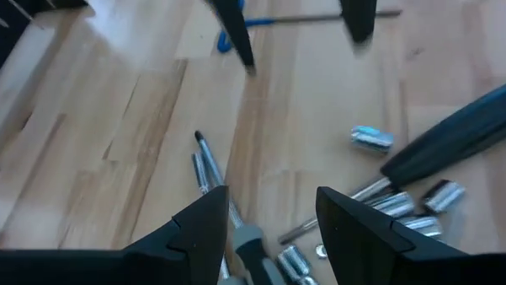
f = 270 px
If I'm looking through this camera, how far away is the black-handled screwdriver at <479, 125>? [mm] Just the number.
163
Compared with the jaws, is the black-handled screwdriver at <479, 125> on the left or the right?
right
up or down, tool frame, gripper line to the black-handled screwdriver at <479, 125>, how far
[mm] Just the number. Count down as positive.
-15
